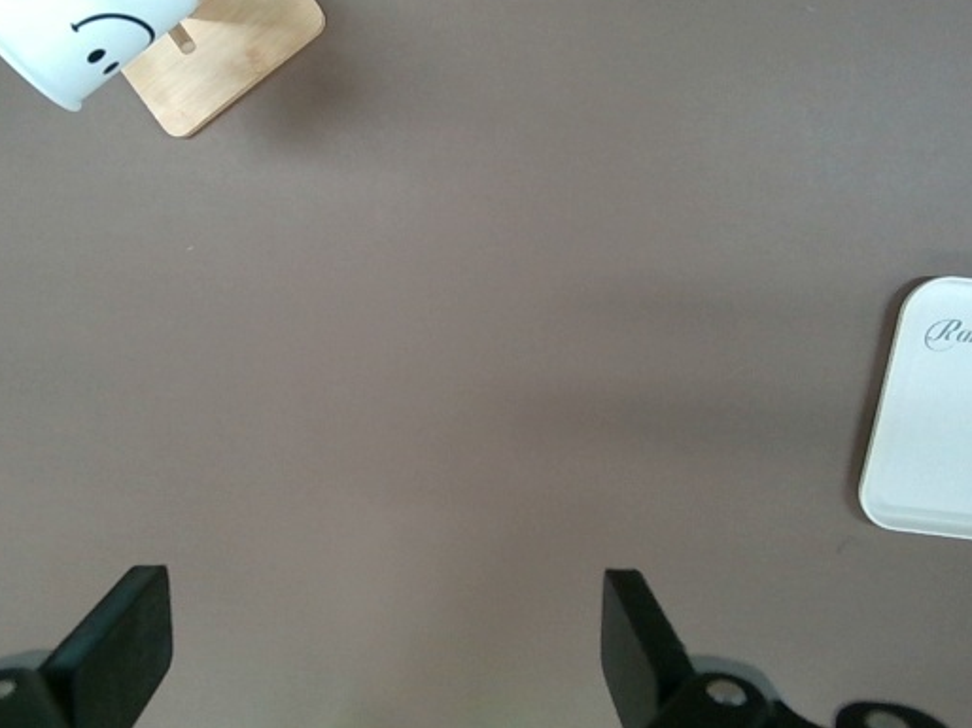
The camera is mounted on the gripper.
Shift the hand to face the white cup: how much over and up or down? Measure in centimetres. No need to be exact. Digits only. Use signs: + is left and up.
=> (15, 19)
